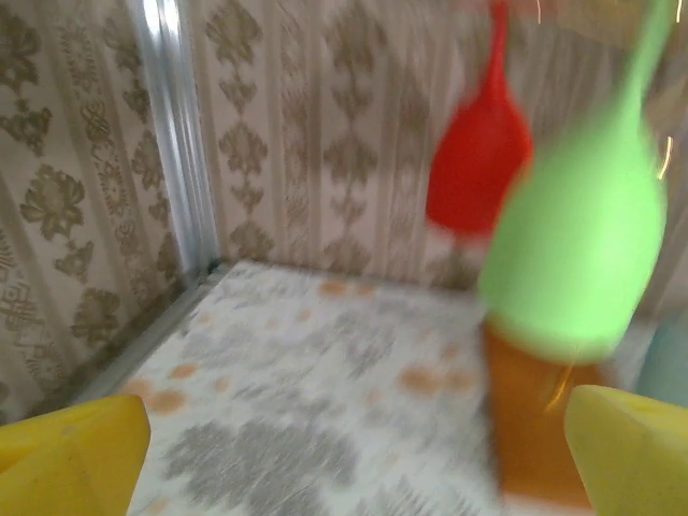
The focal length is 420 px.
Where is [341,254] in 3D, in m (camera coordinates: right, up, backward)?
(-0.009, 0.006, -0.580)

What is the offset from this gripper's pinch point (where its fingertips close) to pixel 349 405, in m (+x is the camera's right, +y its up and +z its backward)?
(0.000, -0.101, -0.291)

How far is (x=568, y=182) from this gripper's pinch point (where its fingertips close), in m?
0.156

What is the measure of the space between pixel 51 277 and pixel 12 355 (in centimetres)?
7.5

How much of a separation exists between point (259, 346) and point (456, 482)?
0.753 feet

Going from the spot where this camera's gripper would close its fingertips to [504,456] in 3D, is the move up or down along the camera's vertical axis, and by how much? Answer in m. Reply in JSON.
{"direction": "down", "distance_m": 0.121}

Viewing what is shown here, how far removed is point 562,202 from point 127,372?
1.328ft

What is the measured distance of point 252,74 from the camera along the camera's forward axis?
19.09 inches

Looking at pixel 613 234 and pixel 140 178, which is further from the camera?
pixel 140 178

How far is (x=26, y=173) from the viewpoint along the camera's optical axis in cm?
36.1

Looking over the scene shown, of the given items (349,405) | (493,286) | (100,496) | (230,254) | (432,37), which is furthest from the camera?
(230,254)

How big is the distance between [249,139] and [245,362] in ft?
0.907

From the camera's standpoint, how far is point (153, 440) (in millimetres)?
345

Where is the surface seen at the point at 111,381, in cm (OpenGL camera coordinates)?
(-22.6, -11.7, -39.7)

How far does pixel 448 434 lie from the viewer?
362 millimetres

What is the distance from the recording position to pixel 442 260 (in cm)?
54.6

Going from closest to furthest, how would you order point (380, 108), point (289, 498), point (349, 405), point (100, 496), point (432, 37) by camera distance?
point (100, 496)
point (289, 498)
point (349, 405)
point (432, 37)
point (380, 108)

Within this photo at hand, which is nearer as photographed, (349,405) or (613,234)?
(613,234)

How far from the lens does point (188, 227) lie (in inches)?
22.77

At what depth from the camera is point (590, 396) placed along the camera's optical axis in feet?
0.279

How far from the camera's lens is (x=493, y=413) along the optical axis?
363mm

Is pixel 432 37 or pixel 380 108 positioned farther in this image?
pixel 380 108

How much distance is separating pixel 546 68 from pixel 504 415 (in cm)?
33.5

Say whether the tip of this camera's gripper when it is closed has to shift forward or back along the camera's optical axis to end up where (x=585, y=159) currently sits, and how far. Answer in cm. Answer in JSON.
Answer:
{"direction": "forward", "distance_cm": 9.6}

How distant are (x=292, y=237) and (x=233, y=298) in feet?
0.403

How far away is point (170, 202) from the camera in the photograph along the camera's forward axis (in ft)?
1.812

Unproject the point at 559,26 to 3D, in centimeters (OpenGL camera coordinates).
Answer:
(20.1, 22.0, -39.3)
